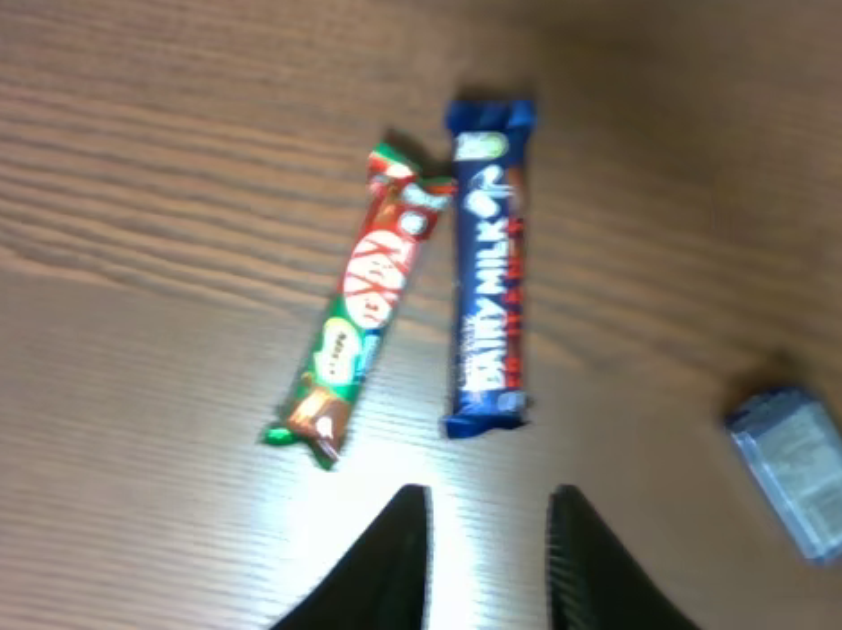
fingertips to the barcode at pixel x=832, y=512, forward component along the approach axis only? 12.3cm
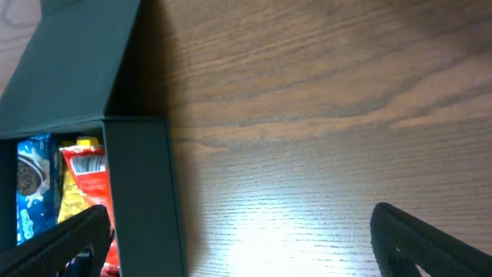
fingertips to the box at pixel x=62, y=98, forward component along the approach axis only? 17.1cm
